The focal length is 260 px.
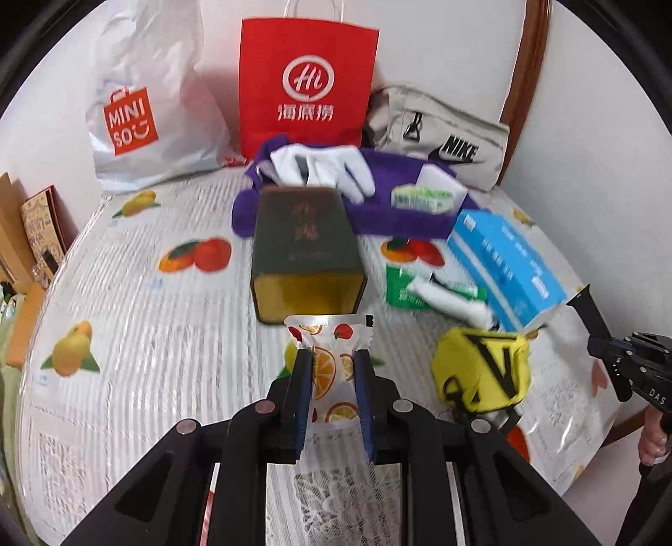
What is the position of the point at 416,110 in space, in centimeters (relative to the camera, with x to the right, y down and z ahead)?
(16.1, -34.4, 38.0)

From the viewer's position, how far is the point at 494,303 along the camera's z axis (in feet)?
0.813

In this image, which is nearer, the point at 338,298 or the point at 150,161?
the point at 338,298

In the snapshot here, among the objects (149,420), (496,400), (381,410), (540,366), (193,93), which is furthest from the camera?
(193,93)

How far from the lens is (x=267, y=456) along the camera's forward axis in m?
0.063

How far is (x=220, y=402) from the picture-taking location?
0.520 ft

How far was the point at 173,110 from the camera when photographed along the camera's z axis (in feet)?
0.766

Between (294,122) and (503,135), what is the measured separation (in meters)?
0.478

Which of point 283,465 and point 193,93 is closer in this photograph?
point 283,465

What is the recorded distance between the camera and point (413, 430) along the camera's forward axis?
0.063 metres

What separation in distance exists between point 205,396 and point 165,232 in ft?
0.699

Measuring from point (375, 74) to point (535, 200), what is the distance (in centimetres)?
55.4

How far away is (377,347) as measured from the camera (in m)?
0.207

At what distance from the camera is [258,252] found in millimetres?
173

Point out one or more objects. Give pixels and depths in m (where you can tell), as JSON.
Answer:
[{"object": "purple towel", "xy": [386, 207], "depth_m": 0.280}, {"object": "grey Nike bag", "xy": [444, 135], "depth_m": 0.399}, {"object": "dark tin", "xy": [304, 252], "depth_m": 0.175}, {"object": "white Miniso bag", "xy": [138, 114]}, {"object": "white roll", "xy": [436, 290], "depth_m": 0.215}, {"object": "red paper bag", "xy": [306, 84], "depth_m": 0.323}]

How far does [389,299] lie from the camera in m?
0.235

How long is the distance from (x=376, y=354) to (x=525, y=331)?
0.562 ft

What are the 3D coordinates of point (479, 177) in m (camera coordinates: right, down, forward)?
(0.328, -0.253, 0.462)
